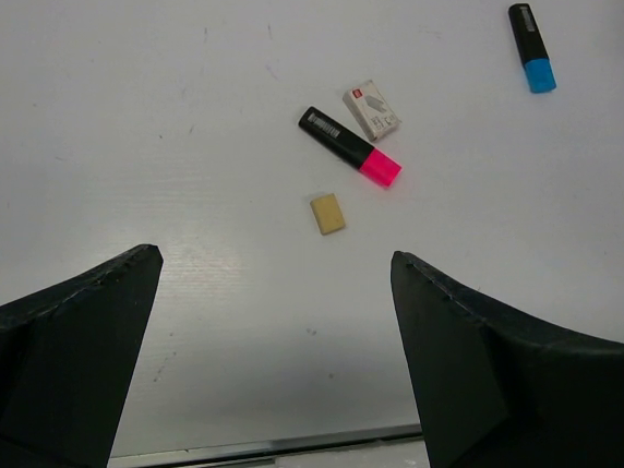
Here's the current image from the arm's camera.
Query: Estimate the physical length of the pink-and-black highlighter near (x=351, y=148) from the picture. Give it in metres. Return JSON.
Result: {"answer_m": 0.105}
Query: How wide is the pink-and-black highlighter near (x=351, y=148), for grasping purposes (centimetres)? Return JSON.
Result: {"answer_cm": 2.5}
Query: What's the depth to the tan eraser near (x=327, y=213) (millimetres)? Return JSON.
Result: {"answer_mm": 385}
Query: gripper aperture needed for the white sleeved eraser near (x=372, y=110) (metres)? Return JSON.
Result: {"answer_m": 0.033}
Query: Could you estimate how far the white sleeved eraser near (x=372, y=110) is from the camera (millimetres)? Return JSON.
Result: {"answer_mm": 410}
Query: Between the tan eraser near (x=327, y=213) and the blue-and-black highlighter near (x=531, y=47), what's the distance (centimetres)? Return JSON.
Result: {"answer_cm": 29.6}
